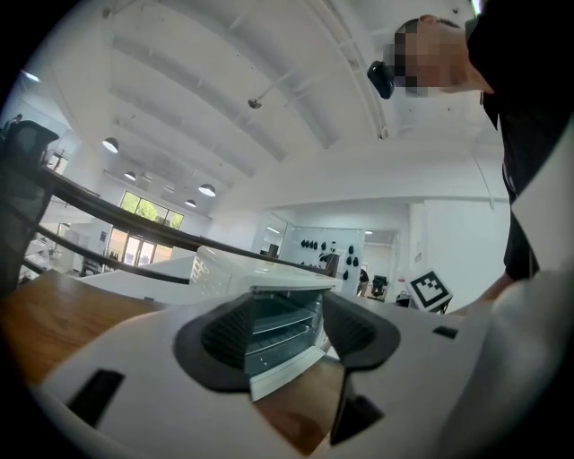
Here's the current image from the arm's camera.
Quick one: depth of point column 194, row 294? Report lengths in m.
About 0.25 m from the camera.
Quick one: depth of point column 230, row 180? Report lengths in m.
About 4.81 m from the camera.
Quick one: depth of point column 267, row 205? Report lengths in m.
About 3.31 m from the camera.
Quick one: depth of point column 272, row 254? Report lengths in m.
About 2.81 m from the camera.
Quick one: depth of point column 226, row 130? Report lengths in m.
About 2.79 m from the camera.
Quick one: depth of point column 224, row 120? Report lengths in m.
About 2.51 m from the camera.
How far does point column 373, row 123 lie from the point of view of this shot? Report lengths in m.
It's about 1.67 m away.
